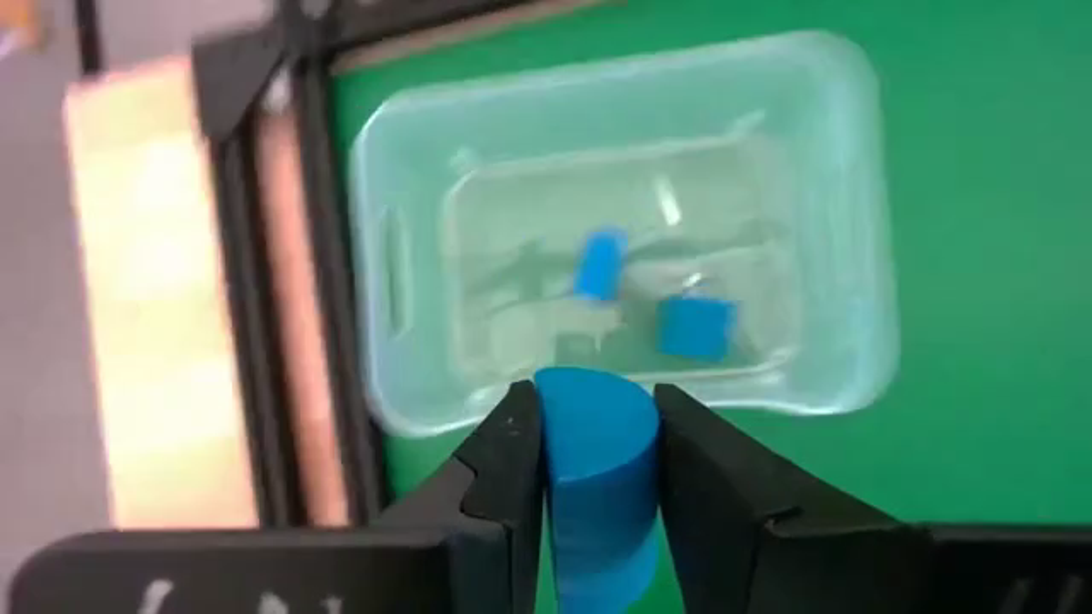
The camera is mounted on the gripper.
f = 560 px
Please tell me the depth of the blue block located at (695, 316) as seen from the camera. 11.1 inches.
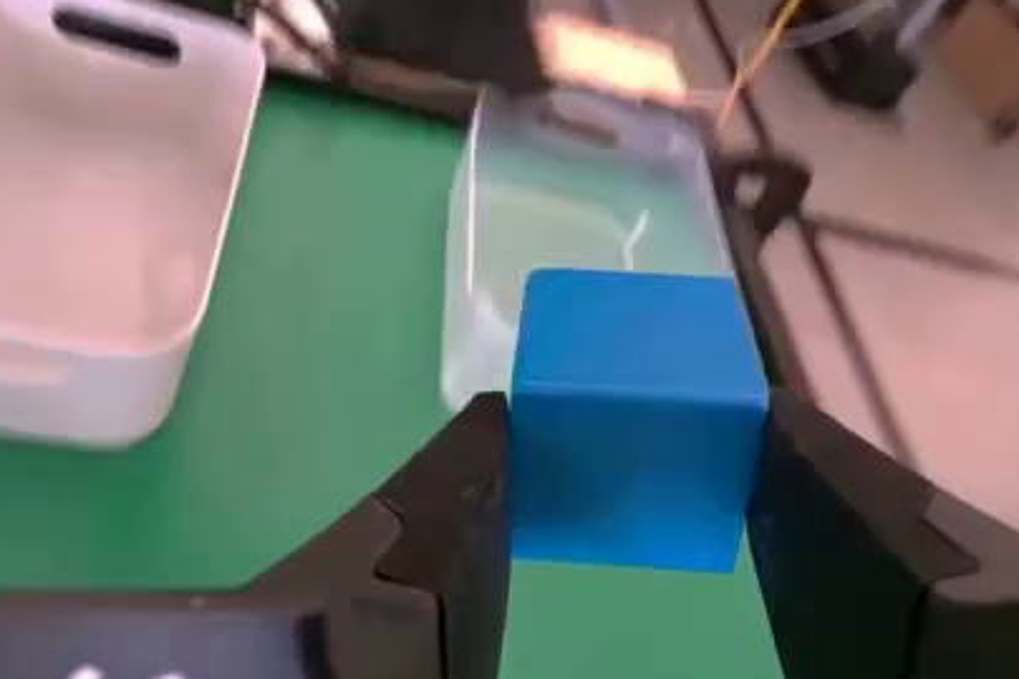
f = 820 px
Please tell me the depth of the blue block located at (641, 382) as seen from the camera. 3.5 inches.
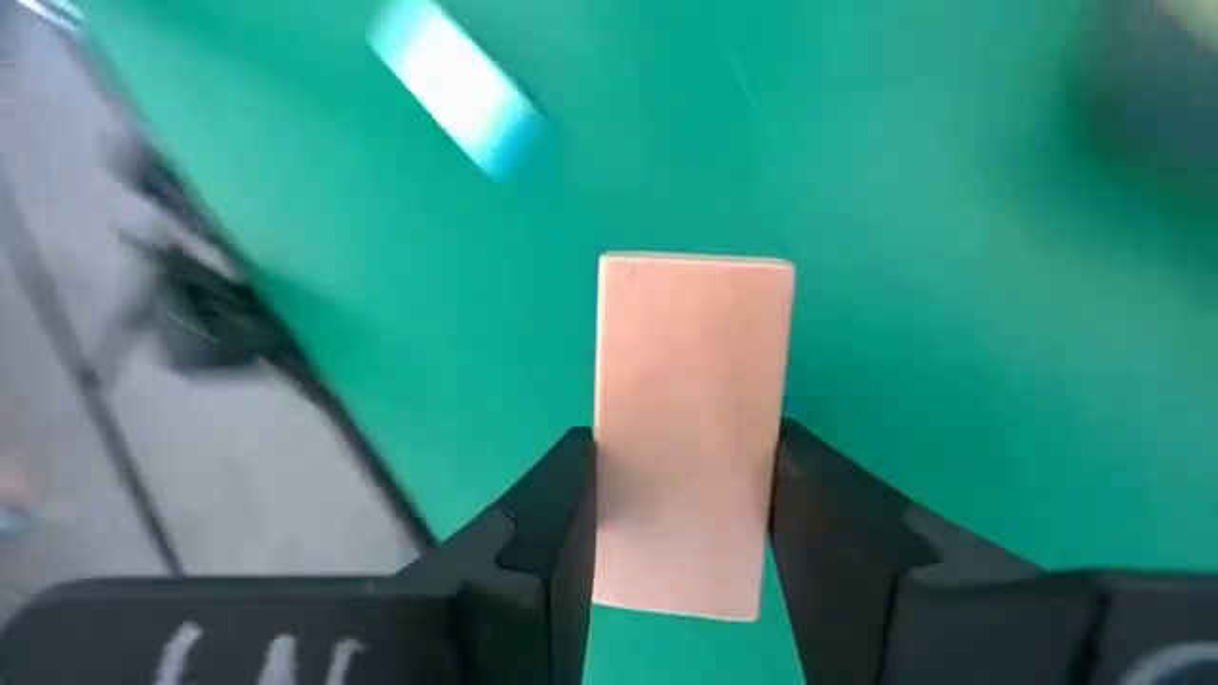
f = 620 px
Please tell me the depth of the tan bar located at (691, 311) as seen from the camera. 3.7 inches.
